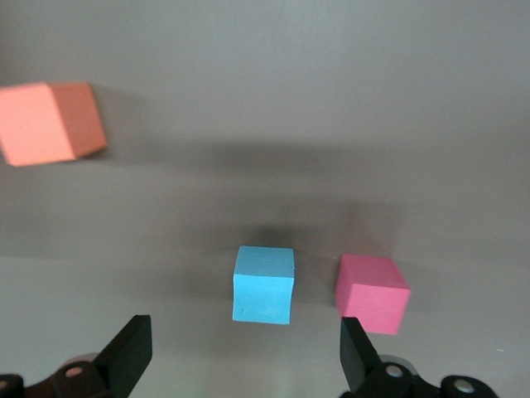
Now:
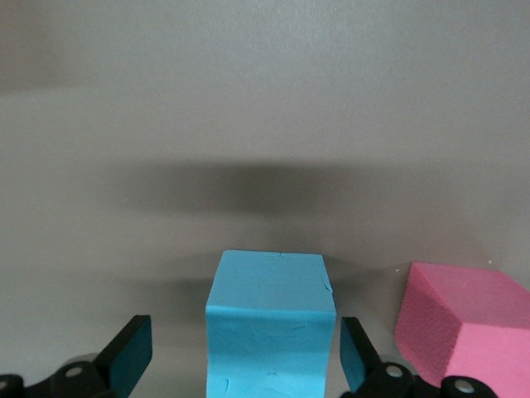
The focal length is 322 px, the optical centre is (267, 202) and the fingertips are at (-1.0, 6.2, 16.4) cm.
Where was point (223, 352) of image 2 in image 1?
[241, 296]
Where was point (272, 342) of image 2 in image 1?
[264, 292]
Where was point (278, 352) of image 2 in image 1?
[268, 297]
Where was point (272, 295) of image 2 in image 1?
[265, 269]
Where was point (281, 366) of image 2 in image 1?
[269, 303]
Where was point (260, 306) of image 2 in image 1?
[259, 274]
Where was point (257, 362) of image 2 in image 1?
[257, 301]
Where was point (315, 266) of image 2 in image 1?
[288, 255]
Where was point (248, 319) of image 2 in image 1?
[253, 281]
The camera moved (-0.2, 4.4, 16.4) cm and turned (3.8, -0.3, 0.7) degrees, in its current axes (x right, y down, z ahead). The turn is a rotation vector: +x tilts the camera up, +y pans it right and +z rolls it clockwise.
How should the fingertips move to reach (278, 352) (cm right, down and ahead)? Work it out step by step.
In image 1: (268, 297)
Lens distortion: small, but the point shifts too little to triangulate reliably
Depth ≈ 15.0 cm
Right of the camera = (x - centre x) × depth / focal length = (278 - 267) × 15.0 / 322 = 0.5 cm
Down from the camera = (y - centre y) × depth / focal length = (352 - 202) × 15.0 / 322 = 7.0 cm
Offset = (right, down, depth) - fingertips = (0.5, 7.0, 15.0) - (-1.0, 6.2, 16.4) = (1.5, 0.8, -1.4) cm
Would closing now pinch that exact spot? yes
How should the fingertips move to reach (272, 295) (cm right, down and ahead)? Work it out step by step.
In image 1: (265, 269)
Lens distortion: small
With the camera's turn undone = (265, 269) rotated by (-3.8, 0.3, -0.7) degrees = (268, 292)
Shift in x = 268 - 272 = -4 px, too small to triangulate
Depth ≈ 15.9 cm
Right of the camera = (x - centre x) × depth / focal length = (272 - 267) × 15.9 / 322 = 0.2 cm
Down from the camera = (y - centre y) × depth / focal length = (295 - 202) × 15.9 / 322 = 4.6 cm
Offset = (right, down, depth) - fingertips = (0.2, 4.6, 15.9) - (-1.0, 6.2, 16.4) = (1.2, -1.6, -0.5) cm
Would closing now pinch that exact spot? maybe
